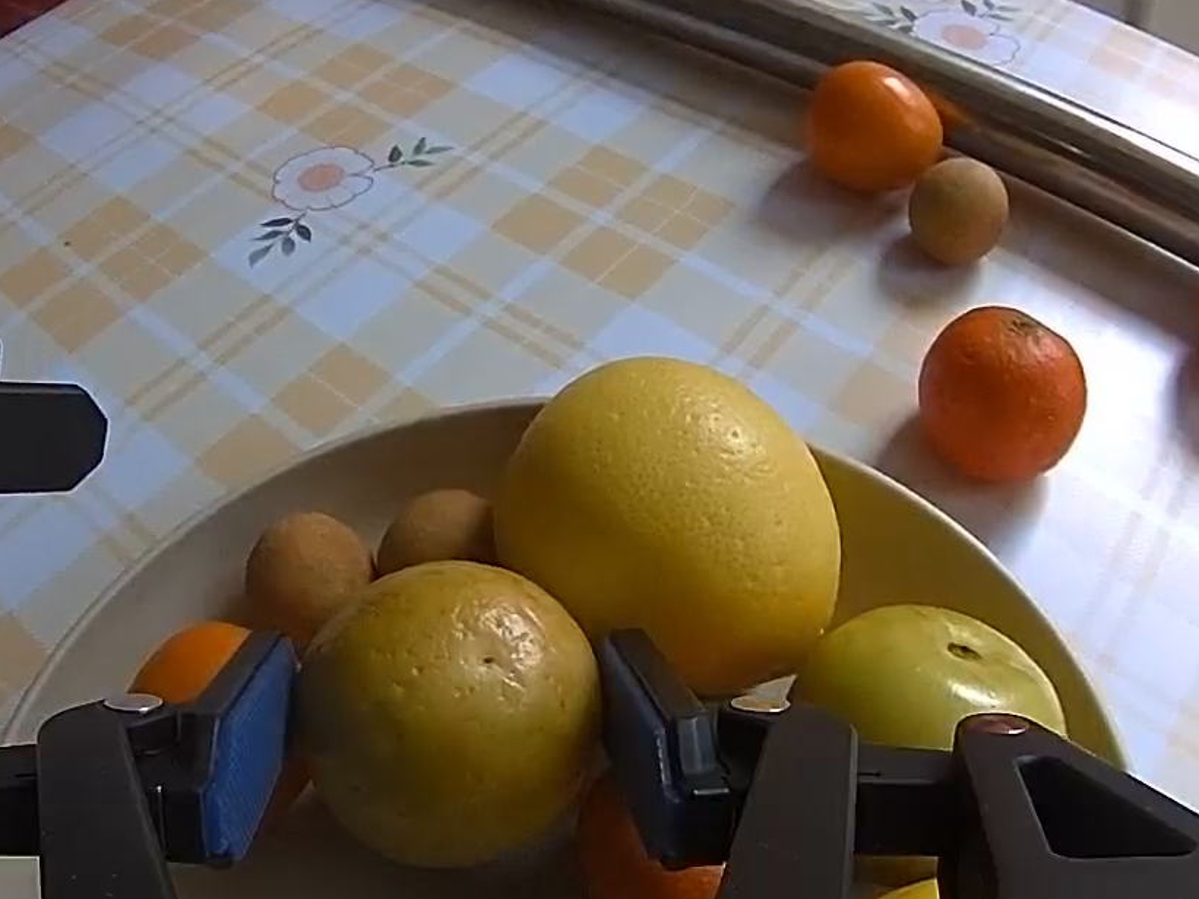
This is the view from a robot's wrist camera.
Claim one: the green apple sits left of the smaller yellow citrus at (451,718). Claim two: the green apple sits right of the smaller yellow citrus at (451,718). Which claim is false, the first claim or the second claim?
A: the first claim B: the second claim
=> A
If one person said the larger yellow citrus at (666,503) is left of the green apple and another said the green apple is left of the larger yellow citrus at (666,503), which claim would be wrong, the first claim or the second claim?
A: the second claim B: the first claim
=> A
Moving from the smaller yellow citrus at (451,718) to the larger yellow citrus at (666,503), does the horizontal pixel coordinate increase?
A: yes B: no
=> A
